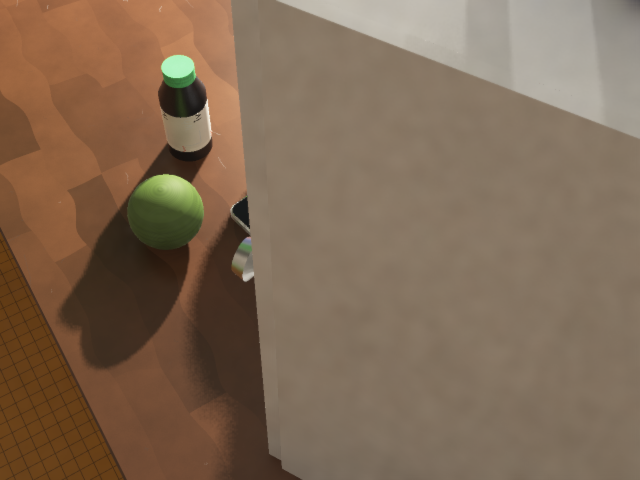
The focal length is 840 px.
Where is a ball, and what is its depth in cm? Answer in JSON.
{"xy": [165, 212], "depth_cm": 74.2}
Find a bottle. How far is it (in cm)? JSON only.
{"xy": [184, 110], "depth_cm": 79.5}
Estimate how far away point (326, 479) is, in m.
0.642
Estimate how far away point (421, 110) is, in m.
0.290
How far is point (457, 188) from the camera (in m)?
0.311
